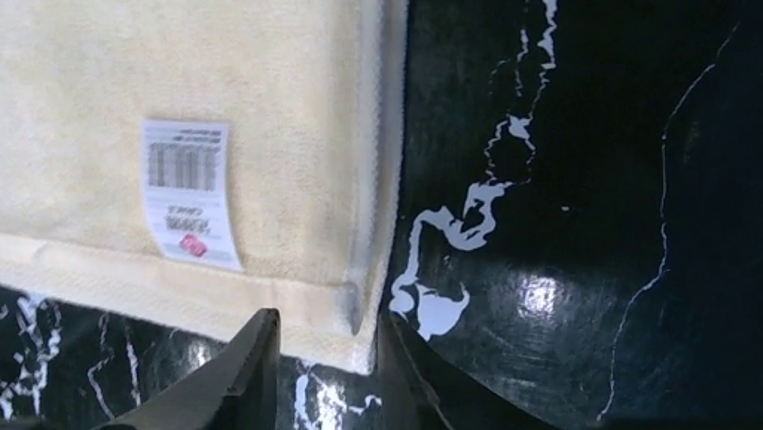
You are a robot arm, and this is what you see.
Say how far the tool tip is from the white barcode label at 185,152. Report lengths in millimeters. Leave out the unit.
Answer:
68
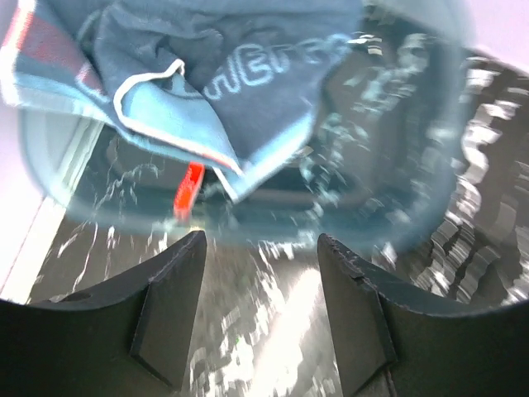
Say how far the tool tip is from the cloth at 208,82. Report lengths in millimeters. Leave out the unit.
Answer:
242
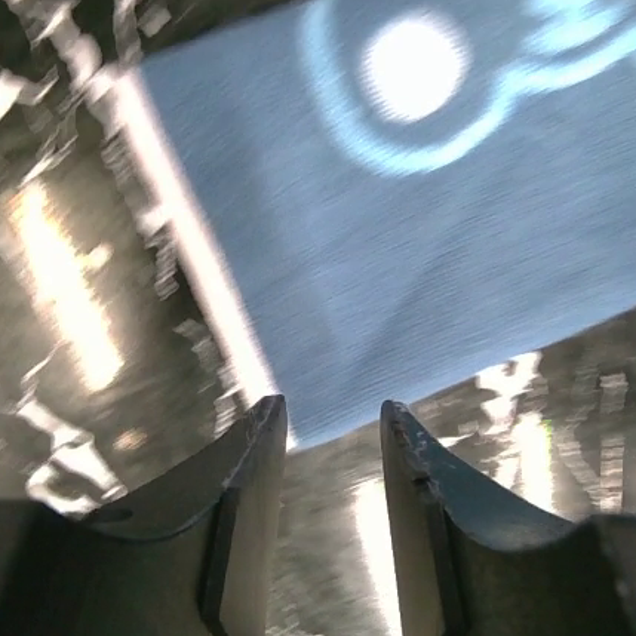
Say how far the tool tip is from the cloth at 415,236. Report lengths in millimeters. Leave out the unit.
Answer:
70
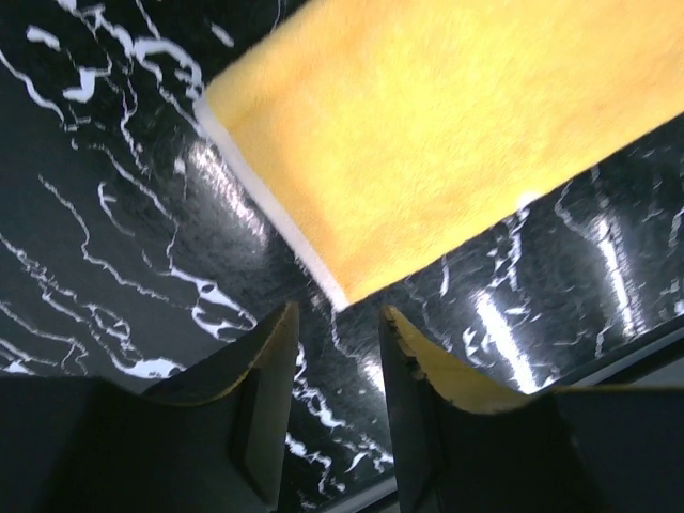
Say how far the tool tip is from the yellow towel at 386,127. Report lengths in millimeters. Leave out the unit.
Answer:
81
